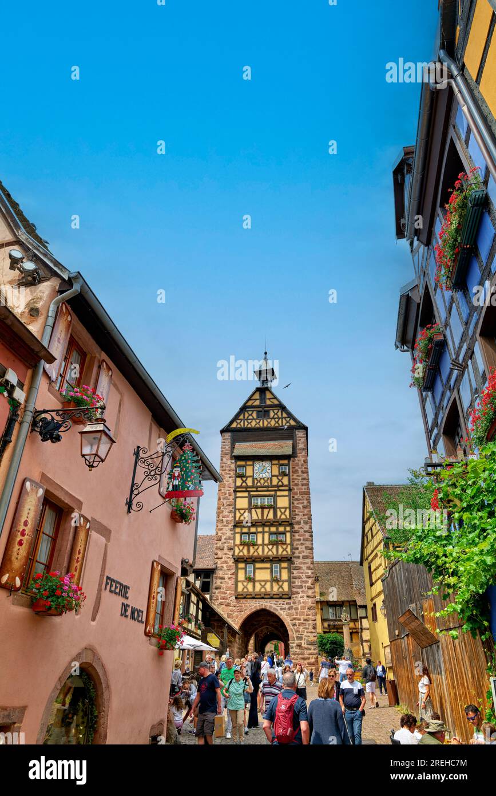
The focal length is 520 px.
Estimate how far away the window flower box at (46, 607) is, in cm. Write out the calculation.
Edge pixels: (31, 603), (63, 614)
Physical size ≈ 33.5 cm
Size in pixels = √((63 − 31)² + (614 − 603)²) = 34 px
Distance from the camera = focal length × physical size / size in pixels = 520 × 33.5 / 34 = 512.4 cm
